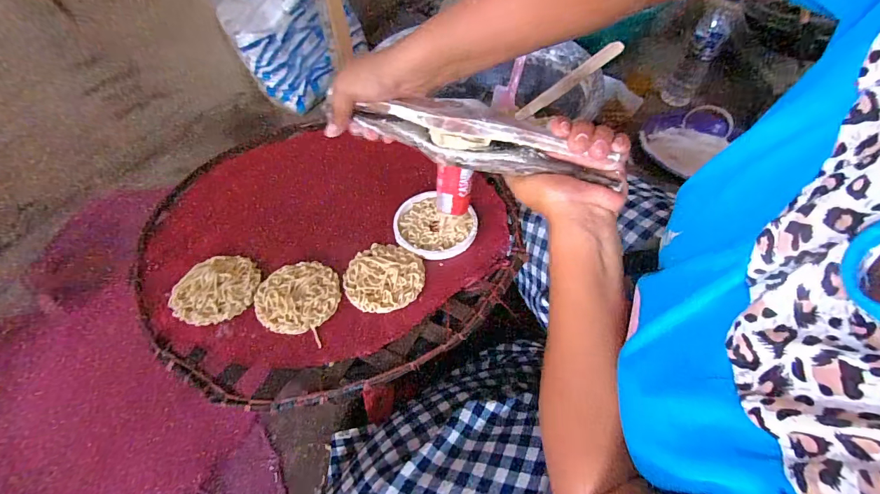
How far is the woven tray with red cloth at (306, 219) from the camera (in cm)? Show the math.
Opposite edges: (134, 265), (521, 265)
Real span ≈ 41.0 cm
Span in the image = 521 − 134 = 387 px
Focal length ≈ 390 px
Depth = focal length × real span / span in the image = 390 × 41.0 / 387 = 41.3 cm
